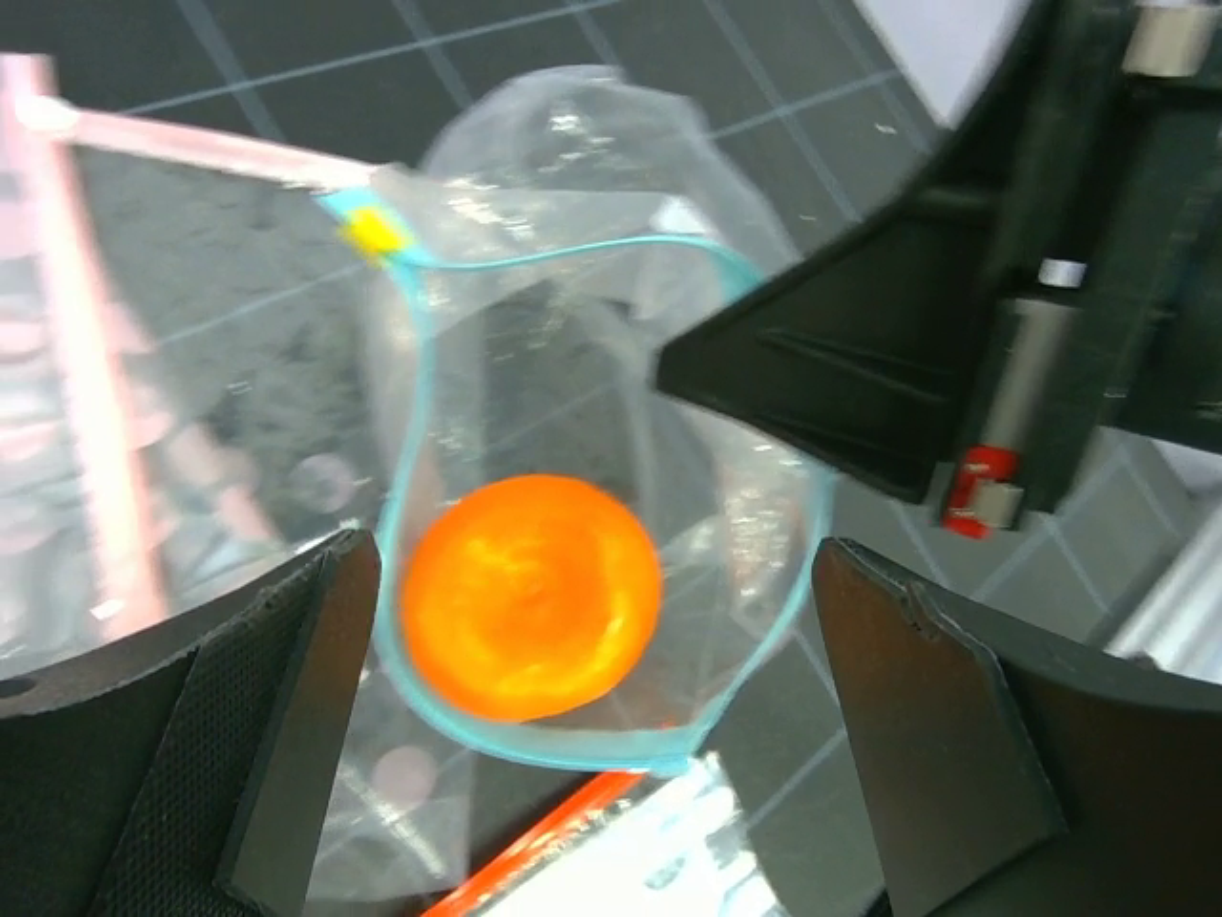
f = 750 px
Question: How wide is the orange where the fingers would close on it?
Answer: Approximately 0.080 meters.

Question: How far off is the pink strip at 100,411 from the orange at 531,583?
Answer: Best guess: 0.181 meters.

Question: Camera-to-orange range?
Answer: The depth is 0.229 meters.

